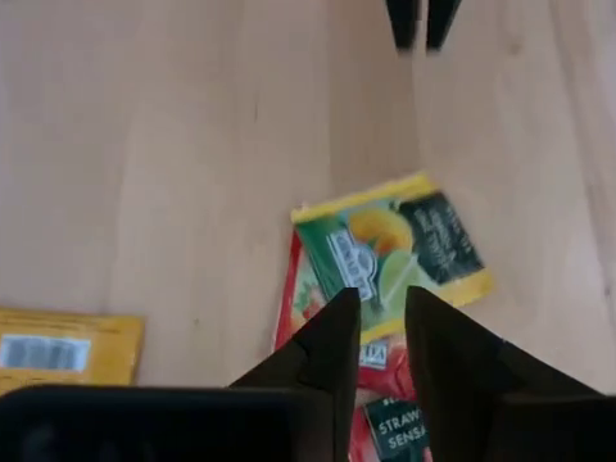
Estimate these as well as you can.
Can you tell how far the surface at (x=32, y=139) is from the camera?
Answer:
Depth: 18.3 centimeters.
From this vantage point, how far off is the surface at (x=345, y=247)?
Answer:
Approximately 17.8 centimeters.
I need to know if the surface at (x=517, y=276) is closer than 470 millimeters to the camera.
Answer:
Yes
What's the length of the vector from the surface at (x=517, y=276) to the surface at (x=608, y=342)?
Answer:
It comes to 5.6 centimeters.
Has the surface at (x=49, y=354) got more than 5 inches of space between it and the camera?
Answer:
Yes
